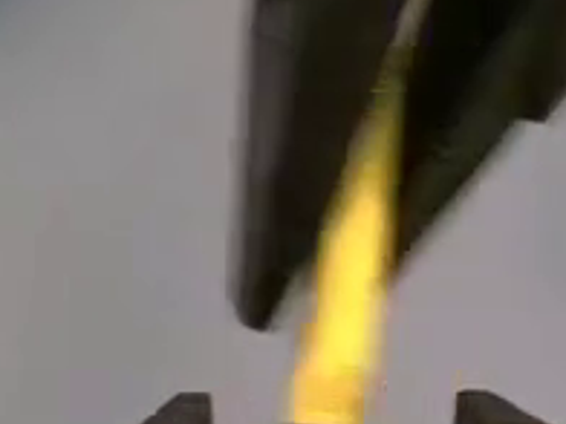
**Depth of point 359,359 from the viewer? (in millimeters) A rough figure will do. Spell it out.**
one hundred four millimetres

**What's the range from the camera to point 30,203? (in millimeters) A rough figure will do. Spell it out.**
two hundred sixty-four millimetres

**Report the depth value at point 70,214. (in millimeters) A rough figure will do. Spell it out.**
two hundred sixty-six millimetres

**How far into the scene is point 555,327, counting from the camera? (in millimeters) A rough figure will do. Spell it out.**
two hundred eighty-eight millimetres

**Looking at this photo, what's the depth of point 394,376? (in millimeters) A rough figure will do. Spell it out.**
two hundred sixty-five millimetres

**How much farther than point 148,344 is point 105,15 from the camera? (in millimeters) A rough figure will do. Spell it out.**
fifty-six millimetres

**What is the direct line distance between point 30,203 and point 359,359? (in millimeters) A rough figure will do. Spell it out.**
one hundred eighty millimetres

